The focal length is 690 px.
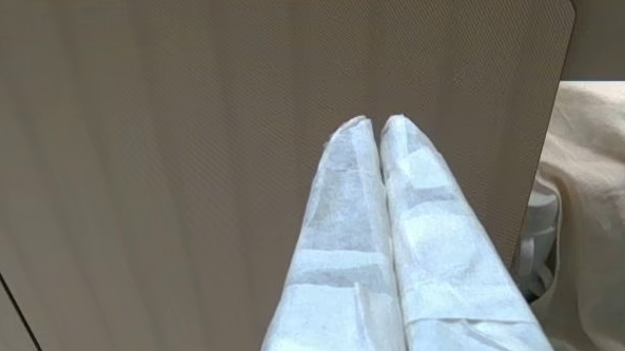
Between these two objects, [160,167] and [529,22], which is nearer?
[529,22]

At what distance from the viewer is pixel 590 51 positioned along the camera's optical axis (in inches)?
16.39

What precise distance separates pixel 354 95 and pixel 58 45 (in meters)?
0.18

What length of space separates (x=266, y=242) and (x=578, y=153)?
356mm

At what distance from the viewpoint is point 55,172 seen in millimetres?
480

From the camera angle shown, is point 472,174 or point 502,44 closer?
point 502,44

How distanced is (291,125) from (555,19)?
171 mm

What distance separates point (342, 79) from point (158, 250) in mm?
213

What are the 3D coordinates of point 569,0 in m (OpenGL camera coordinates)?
(0.143, 0.097, -0.379)

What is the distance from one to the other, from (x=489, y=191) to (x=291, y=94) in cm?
15.8

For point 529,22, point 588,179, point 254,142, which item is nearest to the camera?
point 529,22

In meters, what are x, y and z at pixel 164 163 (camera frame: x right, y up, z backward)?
(-0.100, 0.008, -0.469)

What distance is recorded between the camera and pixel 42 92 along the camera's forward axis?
1.418 ft

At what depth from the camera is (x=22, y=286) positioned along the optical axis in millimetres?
573

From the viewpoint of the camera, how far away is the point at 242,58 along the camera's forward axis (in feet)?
1.34

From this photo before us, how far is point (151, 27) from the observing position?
1.306ft

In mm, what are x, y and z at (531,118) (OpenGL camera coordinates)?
(139, 36, -433)

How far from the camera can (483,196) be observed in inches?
18.94

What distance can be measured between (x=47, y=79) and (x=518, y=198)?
32.2 cm

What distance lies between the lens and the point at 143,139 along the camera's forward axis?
17.92 inches

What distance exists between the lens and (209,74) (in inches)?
16.48

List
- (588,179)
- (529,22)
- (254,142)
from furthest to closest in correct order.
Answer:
(588,179) > (254,142) > (529,22)
